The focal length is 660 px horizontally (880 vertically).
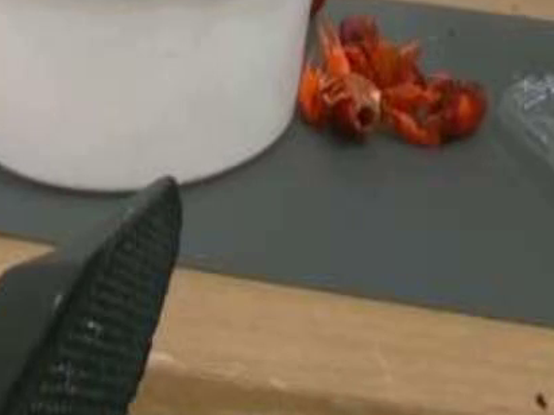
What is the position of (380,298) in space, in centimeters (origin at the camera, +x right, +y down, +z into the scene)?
(4.6, 3.0, 28.9)

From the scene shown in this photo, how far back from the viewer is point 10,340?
8.6 cm

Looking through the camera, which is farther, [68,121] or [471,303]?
[68,121]

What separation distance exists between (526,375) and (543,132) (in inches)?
6.51

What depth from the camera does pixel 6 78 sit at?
327mm

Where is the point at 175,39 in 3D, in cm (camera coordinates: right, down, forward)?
(-4.5, -5.8, 31.0)

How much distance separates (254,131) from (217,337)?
0.12 metres

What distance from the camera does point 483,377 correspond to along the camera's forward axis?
0.25 metres

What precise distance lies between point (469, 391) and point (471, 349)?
0.063ft

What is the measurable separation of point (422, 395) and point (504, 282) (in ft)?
0.24

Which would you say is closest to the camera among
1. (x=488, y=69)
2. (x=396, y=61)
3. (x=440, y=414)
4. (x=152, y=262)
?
(x=152, y=262)

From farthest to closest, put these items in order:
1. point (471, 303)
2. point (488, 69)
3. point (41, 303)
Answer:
point (488, 69) → point (471, 303) → point (41, 303)

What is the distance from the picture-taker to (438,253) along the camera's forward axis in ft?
1.02

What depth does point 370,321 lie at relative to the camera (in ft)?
0.92

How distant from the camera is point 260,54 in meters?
0.34

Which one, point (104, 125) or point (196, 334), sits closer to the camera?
point (196, 334)

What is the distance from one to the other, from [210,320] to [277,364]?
3.5cm

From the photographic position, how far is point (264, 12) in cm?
32.9

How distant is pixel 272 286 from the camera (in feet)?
0.98

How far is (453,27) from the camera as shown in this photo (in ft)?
1.84

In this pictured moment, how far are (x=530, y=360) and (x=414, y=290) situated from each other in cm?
5.5

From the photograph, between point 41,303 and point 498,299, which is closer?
point 41,303

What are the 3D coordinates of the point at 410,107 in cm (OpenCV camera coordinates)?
(8.1, -4.5, 38.9)
